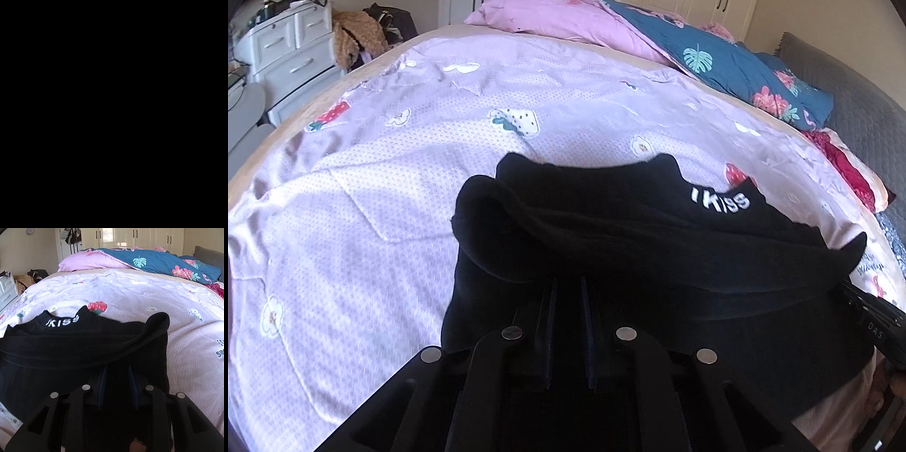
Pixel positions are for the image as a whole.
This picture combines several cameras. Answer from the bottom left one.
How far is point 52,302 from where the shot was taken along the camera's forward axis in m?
0.33

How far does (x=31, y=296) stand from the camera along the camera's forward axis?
41.5 centimetres

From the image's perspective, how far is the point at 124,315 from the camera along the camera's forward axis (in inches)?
9.43

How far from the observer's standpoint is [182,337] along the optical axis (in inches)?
7.03

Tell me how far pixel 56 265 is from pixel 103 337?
3455 mm

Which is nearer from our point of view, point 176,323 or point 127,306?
point 176,323

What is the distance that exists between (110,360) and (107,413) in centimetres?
6.9

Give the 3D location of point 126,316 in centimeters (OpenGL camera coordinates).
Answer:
(3.3, 5.4, -23.7)

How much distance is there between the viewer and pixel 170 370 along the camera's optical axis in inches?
5.46

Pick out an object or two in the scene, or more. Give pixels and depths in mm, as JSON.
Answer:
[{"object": "pink printed sheet", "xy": [178, 335], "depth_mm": 183}, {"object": "blue floral quilt", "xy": [161, 264], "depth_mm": 605}, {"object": "pink pillow", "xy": [91, 262], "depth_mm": 814}]

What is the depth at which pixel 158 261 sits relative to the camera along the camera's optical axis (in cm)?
60.0

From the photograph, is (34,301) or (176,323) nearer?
(176,323)

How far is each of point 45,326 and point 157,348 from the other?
0.812 feet

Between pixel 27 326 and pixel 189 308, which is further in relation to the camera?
pixel 189 308

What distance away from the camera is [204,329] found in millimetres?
184

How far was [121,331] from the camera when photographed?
0.18 meters

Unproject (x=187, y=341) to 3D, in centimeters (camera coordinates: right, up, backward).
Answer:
(14.9, -0.4, -17.1)

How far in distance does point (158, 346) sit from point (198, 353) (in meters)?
0.10
